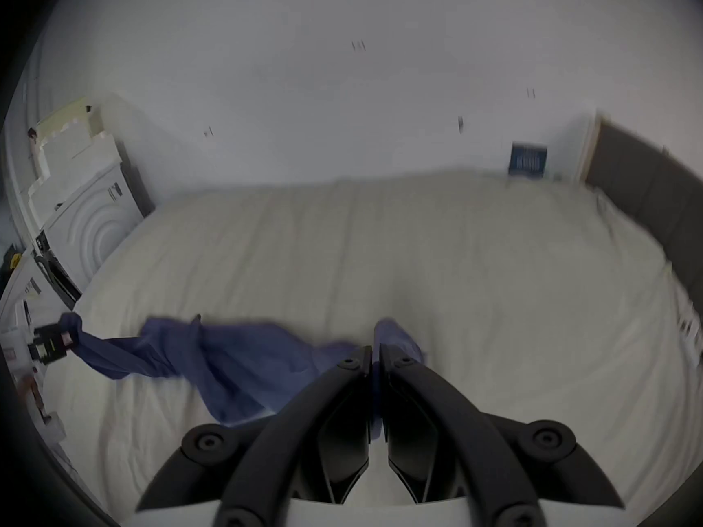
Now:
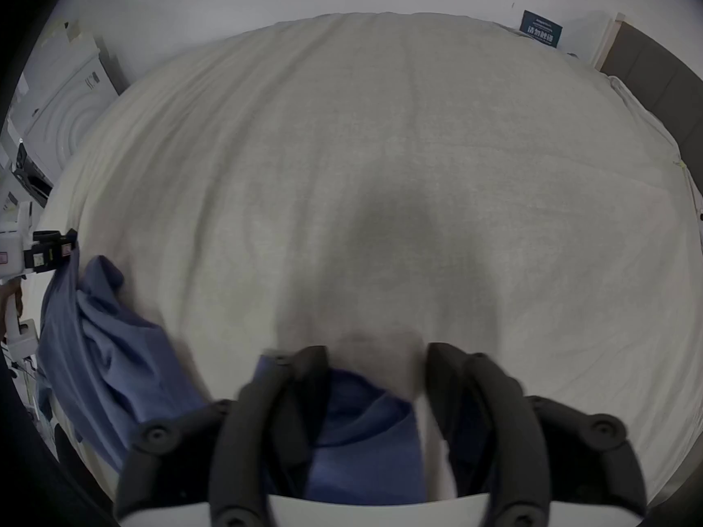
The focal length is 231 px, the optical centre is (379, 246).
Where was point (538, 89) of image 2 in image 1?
[526, 307]
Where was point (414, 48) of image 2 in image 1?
[424, 283]
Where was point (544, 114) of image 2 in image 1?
[526, 349]
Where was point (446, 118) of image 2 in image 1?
hidden
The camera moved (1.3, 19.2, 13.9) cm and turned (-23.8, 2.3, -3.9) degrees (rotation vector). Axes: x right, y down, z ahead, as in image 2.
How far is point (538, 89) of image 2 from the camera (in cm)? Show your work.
Match in image 1: (526, 307)
Lens distortion: too large to triangulate
Depth ≈ 22.2 cm
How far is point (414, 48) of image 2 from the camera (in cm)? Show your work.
Match in image 1: (424, 283)
Lens distortion: too large to triangulate
Depth ≈ 25.5 cm
